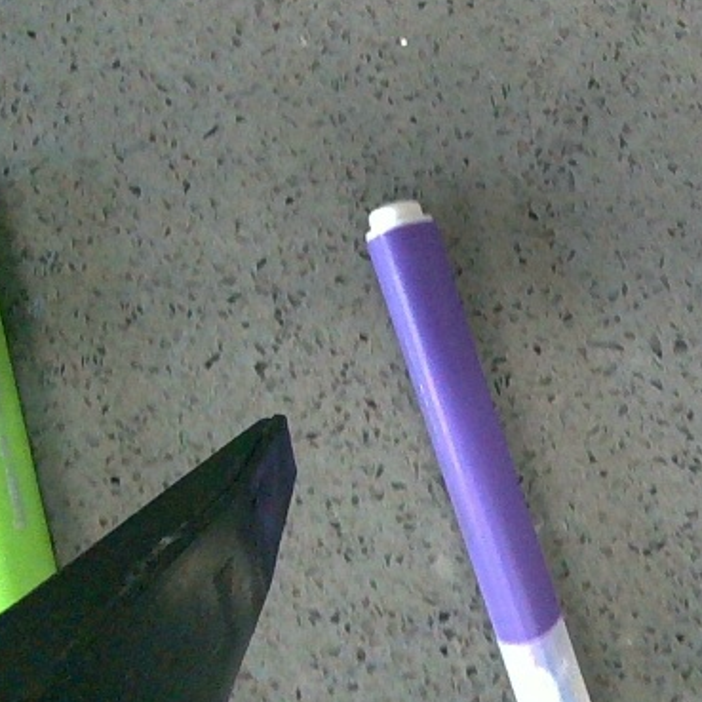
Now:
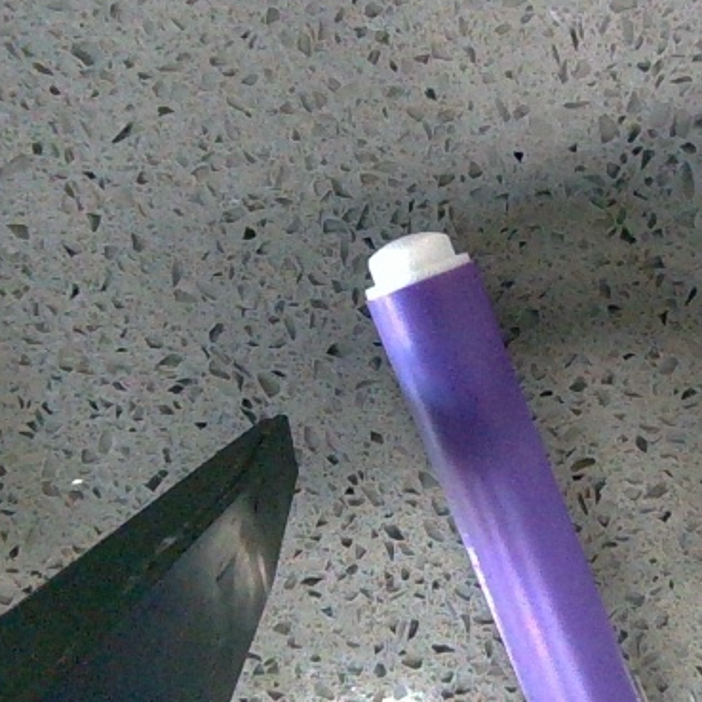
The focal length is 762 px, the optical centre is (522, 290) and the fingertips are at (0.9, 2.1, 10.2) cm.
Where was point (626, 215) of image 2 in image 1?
[532, 202]
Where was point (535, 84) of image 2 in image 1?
[478, 117]
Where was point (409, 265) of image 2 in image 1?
[396, 216]
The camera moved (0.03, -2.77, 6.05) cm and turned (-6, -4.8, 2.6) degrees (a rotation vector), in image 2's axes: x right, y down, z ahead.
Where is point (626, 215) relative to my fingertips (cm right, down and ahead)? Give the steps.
Same point in image 1: (532, 202)
Lens distortion: small
Without the rotation = (532, 202) rotated by (6, 4.8, -2.6) degrees = (591, 117)
Parallax in y = 117 − 215 = -98 px
Pixels from centre = 117 − 290 = -173 px
Depth = (focal length × move down − pixels from centre × move ahead) / parallax = (762 × (-2.77) − (-173) × 6.05) / (-98) = (-2110.74 − (-1046.65)) / (-98) = -1064.09 / (-98) = 10.9 cm
Right of the camera = (x − centre x) × depth / focal length = (626 − 522) × 10.9 / 762 = 1.5 cm
Down from the camera = (y − centre y) × depth / focal length = (215 − 290) × 10.9 / 762 = -1.1 cm
From the fingertips = (right, down, depth) − fingertips = (1.5, -1.1, 10.9) − (0.9, 2.1, 10.2) = (0.6, -3.2, 0.7) cm
Would closing now pinch that exact spot? no
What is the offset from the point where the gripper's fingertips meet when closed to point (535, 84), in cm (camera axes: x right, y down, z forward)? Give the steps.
Same point in image 1: (478, 117)
Lens distortion: small
Without the rotation = (478, 117) rotated by (6, 4.8, -2.6) degrees = (532, 32)
Parallax in y = 32 − 84 = -52 px
Pixels from centre = 32 − 290 = -258 px
Depth = (focal length × move down − pixels from centre × move ahead) / parallax = (762 × (-2.77) − (-258) × 6.05) / (-52) = (-2110.74 − (-1560.9)) / (-52) = -549.84 / (-52) = 10.6 cm
Right of the camera = (x − centre x) × depth / focal length = (535 − 522) × 10.6 / 762 = 0.2 cm
Down from the camera = (y − centre y) × depth / focal length = (84 − 290) × 10.6 / 762 = -2.9 cm
From the fingertips = (right, down, depth) − fingertips = (0.2, -2.9, 10.6) − (0.9, 2.1, 10.2) = (-0.7, -5.0, 0.4) cm
Would closing now pinch that exact spot? no
